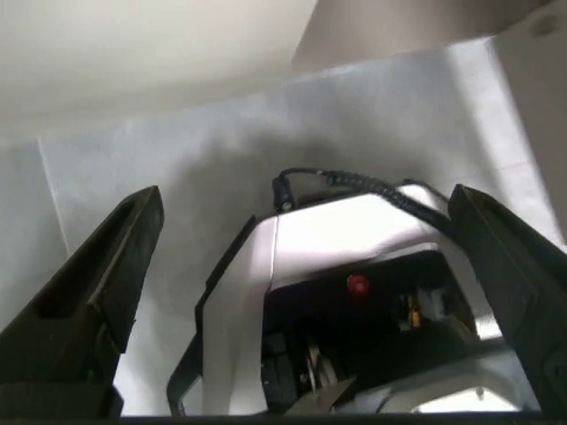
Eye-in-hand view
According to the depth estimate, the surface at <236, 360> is 50.4 centimetres from the camera.
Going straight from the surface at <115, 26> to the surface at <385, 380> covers 35.8 centimetres.
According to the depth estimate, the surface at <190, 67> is 37.6 centimetres from the camera.
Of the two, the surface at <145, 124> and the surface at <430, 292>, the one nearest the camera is the surface at <430, 292>.
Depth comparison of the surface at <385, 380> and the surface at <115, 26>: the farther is the surface at <385, 380>.
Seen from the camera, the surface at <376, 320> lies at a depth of 55.8 centimetres.
